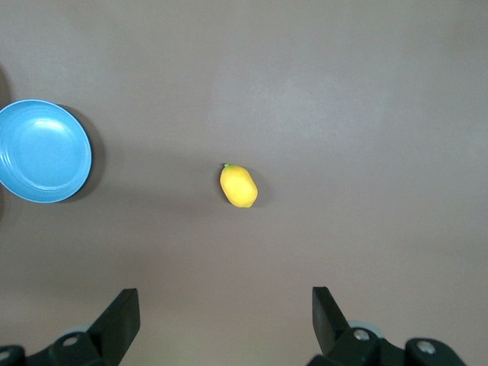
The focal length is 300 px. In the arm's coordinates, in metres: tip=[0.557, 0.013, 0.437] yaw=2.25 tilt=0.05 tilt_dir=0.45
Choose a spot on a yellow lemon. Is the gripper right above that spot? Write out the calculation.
Yellow lemon: at (239, 188)
Going straight down, the gripper lands at: (240, 182)
Offset right in the image ≈ -0.001 m
Offset up in the image ≈ -0.011 m
Image right, in the arm's axes = (cos(yaw), sin(yaw)) = (cos(2.25), sin(2.25)) = (-0.628, 0.778)
Image up, in the arm's axes = (-sin(yaw), cos(yaw)) = (-0.778, -0.628)
Move = offset right · image right + offset up · image up = -0.001 · (-0.628, 0.778) + (-0.011) · (-0.778, -0.628) = (0.009, 0.006) m
Goal = tip + move = (0.557, 0.013) + (0.009, 0.006) = (0.566, 0.019) m
Length of the move = √(0.009² + 0.006²) = 0.011 m
Lined up (within 0.02 m)? 0.011 < 0.02, so yes
